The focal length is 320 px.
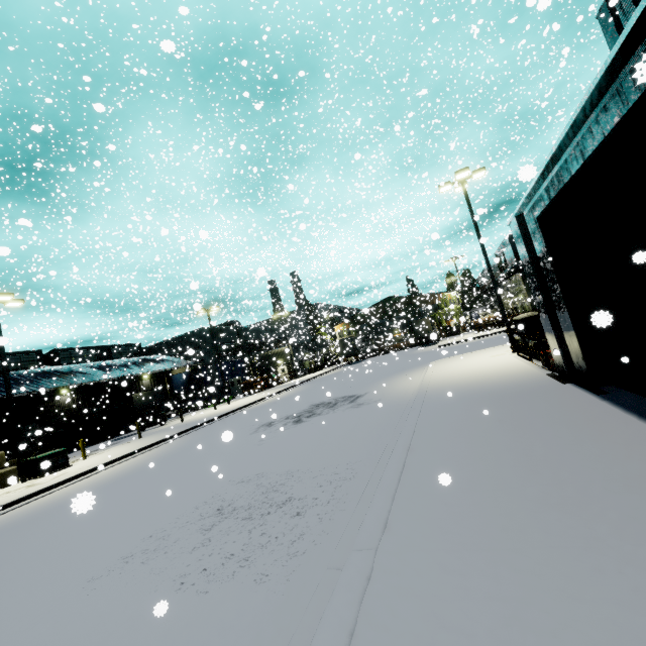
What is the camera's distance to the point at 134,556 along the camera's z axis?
5.91 m

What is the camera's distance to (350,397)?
59.3 ft

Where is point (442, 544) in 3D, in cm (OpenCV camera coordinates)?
(135, 250, 364)

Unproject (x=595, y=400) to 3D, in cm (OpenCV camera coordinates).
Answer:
(583, 165, 692)

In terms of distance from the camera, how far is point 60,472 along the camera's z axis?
1667 centimetres

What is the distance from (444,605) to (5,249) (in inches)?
276

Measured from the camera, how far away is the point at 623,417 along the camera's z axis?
572 centimetres

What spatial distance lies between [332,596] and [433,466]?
311 centimetres

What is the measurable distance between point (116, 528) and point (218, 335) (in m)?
39.7

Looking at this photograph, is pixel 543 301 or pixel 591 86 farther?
pixel 543 301

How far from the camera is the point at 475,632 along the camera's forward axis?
8.34 feet

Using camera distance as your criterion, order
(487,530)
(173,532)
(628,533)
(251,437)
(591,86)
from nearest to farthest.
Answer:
(628,533), (487,530), (591,86), (173,532), (251,437)

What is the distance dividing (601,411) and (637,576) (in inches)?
179

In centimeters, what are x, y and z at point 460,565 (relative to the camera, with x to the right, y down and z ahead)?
(139, 245, 326)

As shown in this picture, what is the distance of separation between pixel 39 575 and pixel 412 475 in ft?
24.0

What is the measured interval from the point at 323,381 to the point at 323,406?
16.5 m

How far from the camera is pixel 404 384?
17703 millimetres

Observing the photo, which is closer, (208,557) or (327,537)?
(327,537)

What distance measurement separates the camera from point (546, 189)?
7.19 m

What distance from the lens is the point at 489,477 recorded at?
15.8 feet

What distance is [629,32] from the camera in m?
3.38

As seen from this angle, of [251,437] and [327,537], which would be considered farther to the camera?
[251,437]

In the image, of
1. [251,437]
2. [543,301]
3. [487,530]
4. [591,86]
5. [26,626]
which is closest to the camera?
[487,530]
